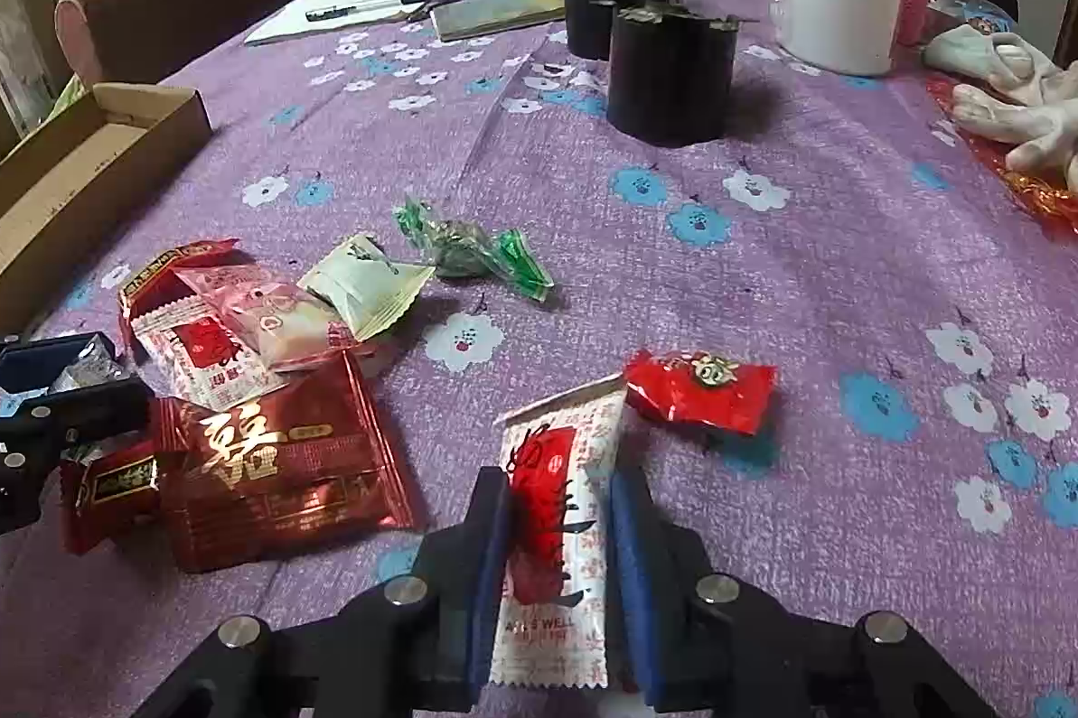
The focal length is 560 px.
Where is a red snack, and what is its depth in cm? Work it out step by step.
Pixel: (682, 386)
Opposite edges: (624, 376), (768, 400)
Size in the image = √((768 − 624)² + (400 − 376)²) = 146 px
Real size ≈ 3.9 cm
Depth = focal length × real size / size in the image = 560 × 3.9 / 146 = 15.0 cm
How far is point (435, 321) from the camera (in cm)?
18.0
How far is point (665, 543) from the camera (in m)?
0.088
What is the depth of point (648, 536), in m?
0.090
